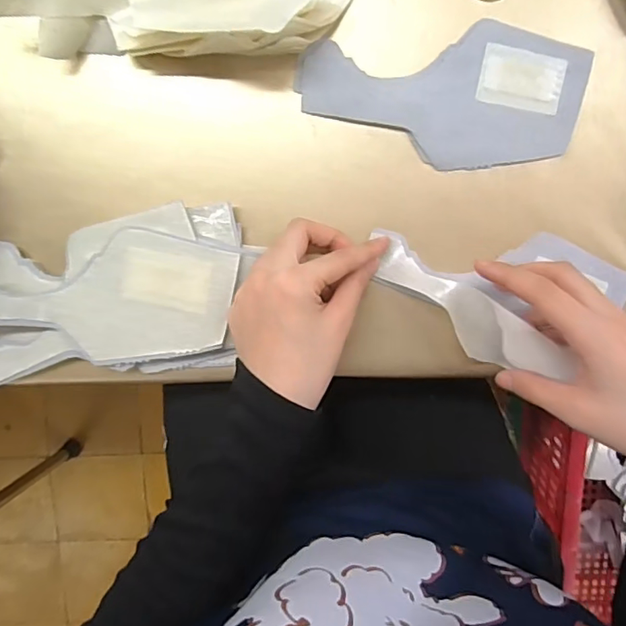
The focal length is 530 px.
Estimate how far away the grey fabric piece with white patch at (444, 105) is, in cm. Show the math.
Edges: (295, 90), (594, 56)
True span ≈ 19.7 cm
Apparent span = √((594 − 295)² + (90 − 56)²) = 301 px
Depth = focal length × true span ÷ apparent span = 530 × 19.7 ÷ 301 = 34.7 cm
